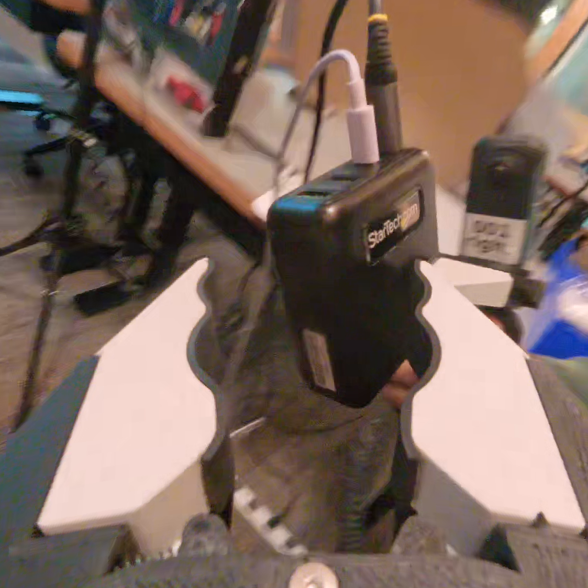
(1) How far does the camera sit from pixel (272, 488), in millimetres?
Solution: 1132 millimetres.
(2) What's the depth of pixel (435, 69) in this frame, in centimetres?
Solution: Roughly 54.9 centimetres.
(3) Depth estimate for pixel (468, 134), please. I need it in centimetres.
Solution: The camera is 56.8 centimetres from pixel (468, 134).
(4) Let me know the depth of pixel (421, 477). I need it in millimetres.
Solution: 69 millimetres or so.
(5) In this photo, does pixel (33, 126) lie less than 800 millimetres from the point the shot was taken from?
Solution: no
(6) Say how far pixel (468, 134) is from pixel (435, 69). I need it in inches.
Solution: Looks like 3.7 inches.
